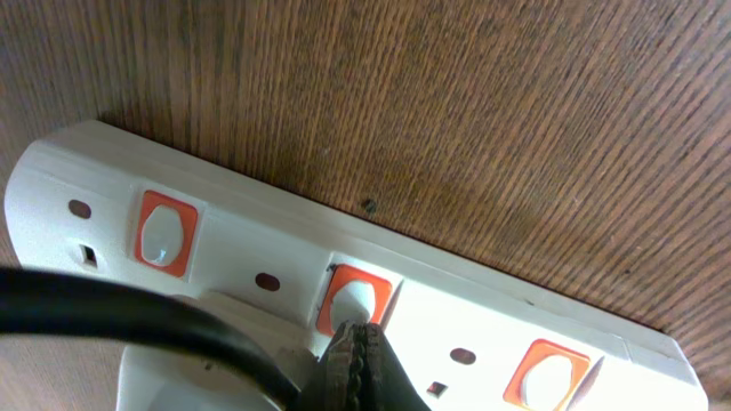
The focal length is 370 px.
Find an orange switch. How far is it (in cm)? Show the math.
Position in the image: (356, 285)
Opposite edges: (325, 296), (383, 316)
Size in the image = sqrt((383 - 325)**2 + (316 - 296)**2) = 61 px
Real size ~ 1.6 cm
Depth = focal length * real size / size in the image = 370 * 1.6 / 61 = 9.7 cm
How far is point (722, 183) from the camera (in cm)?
8.3
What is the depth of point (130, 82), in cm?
10.5
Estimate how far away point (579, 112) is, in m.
0.083
